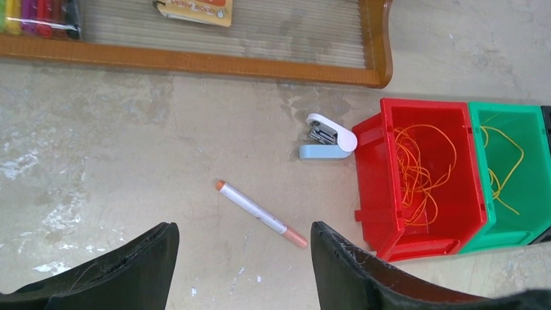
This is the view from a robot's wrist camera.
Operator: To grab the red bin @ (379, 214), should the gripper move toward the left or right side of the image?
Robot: Right.
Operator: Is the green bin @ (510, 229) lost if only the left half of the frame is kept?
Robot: Yes.
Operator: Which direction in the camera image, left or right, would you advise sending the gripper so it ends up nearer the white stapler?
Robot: Right.
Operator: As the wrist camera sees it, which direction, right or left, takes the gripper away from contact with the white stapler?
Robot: Left.
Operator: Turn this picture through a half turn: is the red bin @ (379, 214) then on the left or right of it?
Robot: Left.
